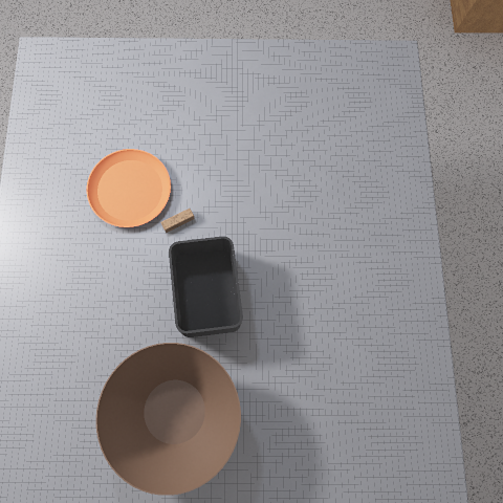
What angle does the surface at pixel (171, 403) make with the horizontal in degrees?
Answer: Roughly 0 degrees.
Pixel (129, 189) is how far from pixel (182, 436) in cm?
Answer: Roughly 38.2 centimeters.
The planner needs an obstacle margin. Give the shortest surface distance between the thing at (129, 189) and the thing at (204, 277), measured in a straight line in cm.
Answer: Roughly 6.6 centimeters.
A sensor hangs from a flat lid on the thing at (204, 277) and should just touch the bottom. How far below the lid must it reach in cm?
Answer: Roughly 6.5 centimeters.
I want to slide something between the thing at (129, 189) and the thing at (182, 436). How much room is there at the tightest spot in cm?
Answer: Roughly 20.0 centimeters.
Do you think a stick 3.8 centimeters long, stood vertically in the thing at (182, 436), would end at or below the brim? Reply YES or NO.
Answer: YES.
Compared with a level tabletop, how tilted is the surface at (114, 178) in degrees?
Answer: Roughly 0 degrees.
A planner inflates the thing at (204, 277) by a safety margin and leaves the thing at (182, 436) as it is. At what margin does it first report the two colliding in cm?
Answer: Roughly 1.8 centimeters.
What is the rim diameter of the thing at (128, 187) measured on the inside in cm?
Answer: Roughly 12.8 centimeters.
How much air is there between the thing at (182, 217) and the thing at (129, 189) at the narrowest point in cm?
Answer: Roughly 1.2 centimeters.
